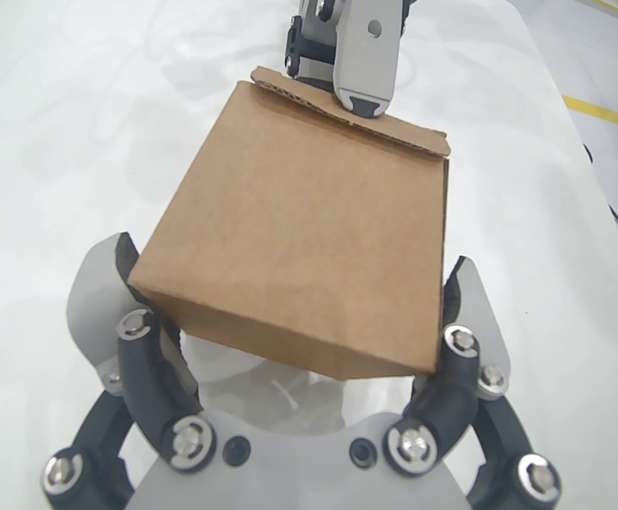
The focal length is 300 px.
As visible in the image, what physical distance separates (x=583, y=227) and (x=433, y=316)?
0.802ft

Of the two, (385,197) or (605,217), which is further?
(605,217)

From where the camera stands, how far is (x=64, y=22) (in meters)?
0.200

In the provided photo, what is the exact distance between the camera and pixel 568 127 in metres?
0.290

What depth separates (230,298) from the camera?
0.239 ft

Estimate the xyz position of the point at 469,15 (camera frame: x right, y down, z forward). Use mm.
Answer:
(201, -299, 344)

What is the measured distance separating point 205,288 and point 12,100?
0.217 meters

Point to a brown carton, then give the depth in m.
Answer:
(307, 246), 0.083 m

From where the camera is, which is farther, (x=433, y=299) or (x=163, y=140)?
(x=163, y=140)

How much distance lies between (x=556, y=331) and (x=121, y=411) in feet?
0.774

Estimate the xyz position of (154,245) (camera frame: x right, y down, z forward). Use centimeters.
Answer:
(-4.1, -0.3, 7.6)

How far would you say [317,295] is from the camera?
7.9 centimetres

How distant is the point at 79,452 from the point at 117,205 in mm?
131

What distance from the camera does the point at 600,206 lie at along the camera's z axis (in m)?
0.250

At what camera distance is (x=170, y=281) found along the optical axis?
0.236ft

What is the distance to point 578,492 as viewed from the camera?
14.8 centimetres

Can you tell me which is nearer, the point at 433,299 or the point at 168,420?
the point at 168,420

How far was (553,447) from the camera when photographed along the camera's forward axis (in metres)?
0.156
